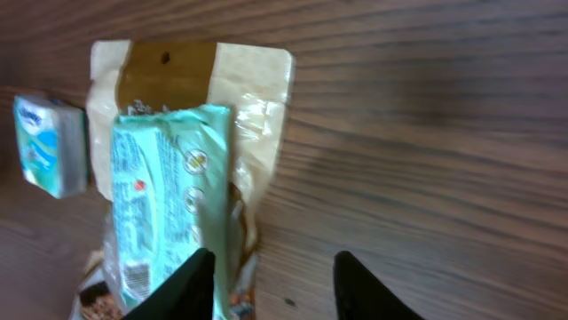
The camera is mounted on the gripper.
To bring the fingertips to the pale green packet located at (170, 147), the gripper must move 58 mm to the left, 14 mm up and 68 mm forward.
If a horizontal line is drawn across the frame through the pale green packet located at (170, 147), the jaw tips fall below it.
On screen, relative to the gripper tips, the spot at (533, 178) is higher.
